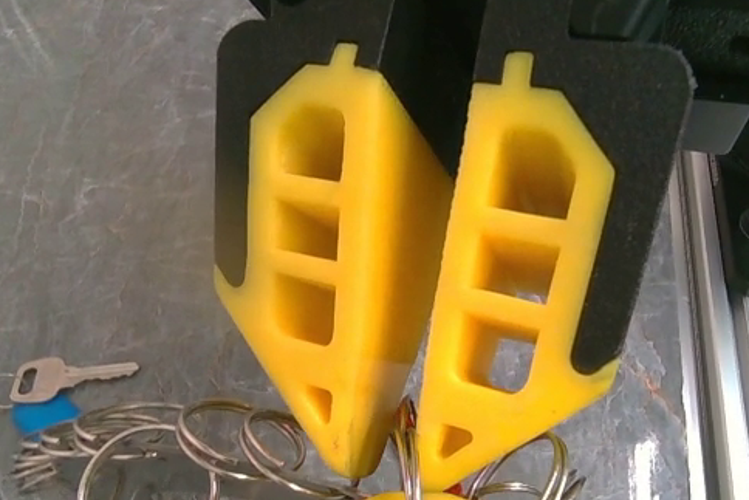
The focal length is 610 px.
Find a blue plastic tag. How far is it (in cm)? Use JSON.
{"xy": [44, 415], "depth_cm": 26.5}
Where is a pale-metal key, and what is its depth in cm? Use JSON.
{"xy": [62, 376], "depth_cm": 27.7}
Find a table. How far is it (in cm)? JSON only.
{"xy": [78, 157], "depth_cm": 35.8}
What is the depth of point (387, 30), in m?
0.081
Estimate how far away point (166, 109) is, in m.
0.385
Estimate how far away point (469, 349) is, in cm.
8.7
